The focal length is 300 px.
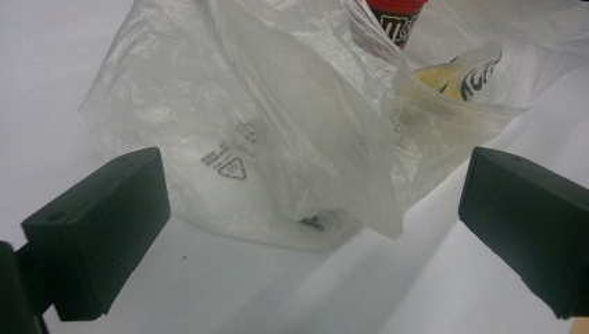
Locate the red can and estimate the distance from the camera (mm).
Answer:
[396,17], 228 mm

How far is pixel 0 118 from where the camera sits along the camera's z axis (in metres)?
0.182

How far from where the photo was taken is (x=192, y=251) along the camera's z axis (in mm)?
147

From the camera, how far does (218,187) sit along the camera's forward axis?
0.173 meters

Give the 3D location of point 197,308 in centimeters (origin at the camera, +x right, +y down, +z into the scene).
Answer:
(-4.2, 6.1, 13.1)

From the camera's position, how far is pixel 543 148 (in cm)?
25.3

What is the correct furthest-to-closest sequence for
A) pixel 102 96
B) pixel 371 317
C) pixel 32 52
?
1. pixel 32 52
2. pixel 102 96
3. pixel 371 317

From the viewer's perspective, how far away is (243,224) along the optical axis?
16.0 centimetres

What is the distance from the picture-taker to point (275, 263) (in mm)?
150

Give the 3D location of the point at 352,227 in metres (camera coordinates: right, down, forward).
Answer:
(0.033, 0.034, 0.170)

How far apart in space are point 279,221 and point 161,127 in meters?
0.091

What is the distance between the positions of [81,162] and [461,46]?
1.110 ft

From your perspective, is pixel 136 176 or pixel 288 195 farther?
pixel 288 195

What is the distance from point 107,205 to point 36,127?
169 mm

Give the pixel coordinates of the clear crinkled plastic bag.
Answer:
[278,125]

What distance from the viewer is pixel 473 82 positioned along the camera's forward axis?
0.791 ft

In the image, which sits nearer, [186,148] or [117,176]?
[117,176]

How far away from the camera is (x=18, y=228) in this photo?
14.0 cm

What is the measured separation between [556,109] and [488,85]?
0.332ft
